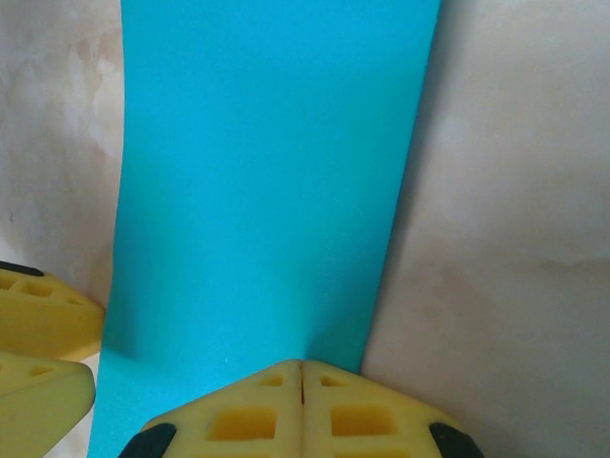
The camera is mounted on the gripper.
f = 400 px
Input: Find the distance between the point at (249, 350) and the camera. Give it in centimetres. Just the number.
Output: 10.4
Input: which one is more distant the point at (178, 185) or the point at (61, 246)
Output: point at (61, 246)
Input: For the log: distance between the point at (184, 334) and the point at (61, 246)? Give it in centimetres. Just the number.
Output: 8.8
